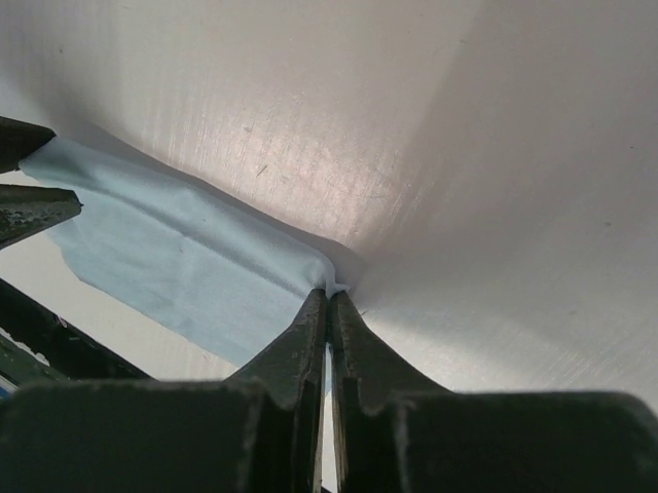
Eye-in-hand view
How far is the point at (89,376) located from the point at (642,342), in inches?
10.1 in

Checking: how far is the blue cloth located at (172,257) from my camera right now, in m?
0.172 m

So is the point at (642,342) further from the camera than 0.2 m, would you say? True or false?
false

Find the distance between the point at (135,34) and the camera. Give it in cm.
13.7 cm

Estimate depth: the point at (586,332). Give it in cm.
12.2 cm

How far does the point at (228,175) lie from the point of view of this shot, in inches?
5.8 in

